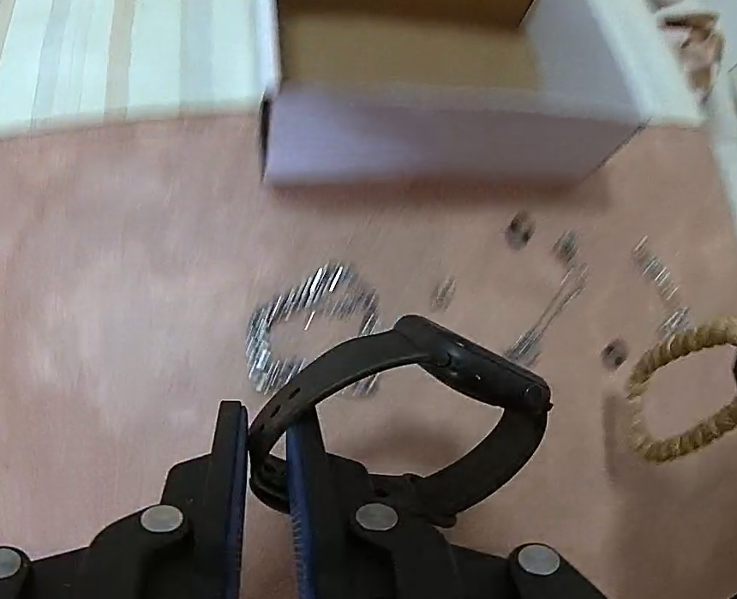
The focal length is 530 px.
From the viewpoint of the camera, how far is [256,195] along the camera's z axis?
0.24 m

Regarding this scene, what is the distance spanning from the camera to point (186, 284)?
0.22 meters

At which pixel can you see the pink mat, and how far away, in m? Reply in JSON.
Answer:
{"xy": [54, 349], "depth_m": 0.198}

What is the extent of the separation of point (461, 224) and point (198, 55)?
0.542ft

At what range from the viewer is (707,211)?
1.013 ft

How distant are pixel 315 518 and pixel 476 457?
0.07 meters

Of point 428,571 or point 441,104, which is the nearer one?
point 428,571

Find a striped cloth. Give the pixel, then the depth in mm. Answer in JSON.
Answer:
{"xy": [88, 6], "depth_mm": 245}

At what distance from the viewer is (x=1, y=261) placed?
0.656ft

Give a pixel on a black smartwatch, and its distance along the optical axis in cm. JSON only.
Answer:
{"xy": [465, 374], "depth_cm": 13.0}

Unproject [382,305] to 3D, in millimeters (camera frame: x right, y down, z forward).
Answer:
(6, 3, 237)

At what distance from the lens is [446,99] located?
0.19 m

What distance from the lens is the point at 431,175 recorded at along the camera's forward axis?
255 mm

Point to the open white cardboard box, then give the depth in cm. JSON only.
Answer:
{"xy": [431, 66], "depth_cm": 27.8}

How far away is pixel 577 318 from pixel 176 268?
0.20 metres

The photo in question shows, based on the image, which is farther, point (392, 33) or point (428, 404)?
point (392, 33)

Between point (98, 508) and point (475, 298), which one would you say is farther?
point (475, 298)

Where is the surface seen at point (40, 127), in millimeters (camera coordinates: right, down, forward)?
(-165, -89, 220)

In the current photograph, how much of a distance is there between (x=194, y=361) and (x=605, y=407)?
0.20 m

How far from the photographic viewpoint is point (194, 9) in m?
0.26

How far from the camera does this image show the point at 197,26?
25.5cm
